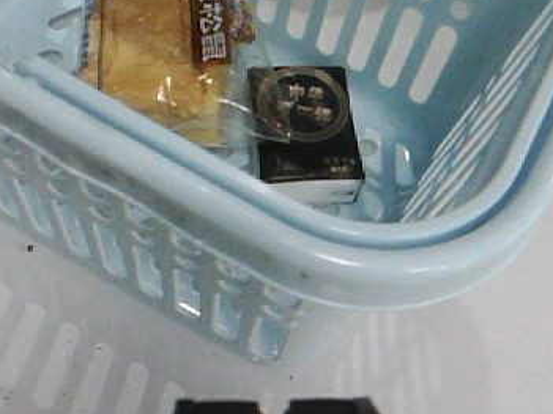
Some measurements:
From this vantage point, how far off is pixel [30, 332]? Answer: Approx. 35.9 cm
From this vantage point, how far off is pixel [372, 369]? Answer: Approx. 37.4 cm
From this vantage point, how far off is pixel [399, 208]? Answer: Approx. 40.7 cm
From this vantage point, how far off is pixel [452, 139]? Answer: Approx. 36.2 cm
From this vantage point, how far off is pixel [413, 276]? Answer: Approx. 19.2 cm
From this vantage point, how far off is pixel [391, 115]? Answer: Approx. 43.4 cm
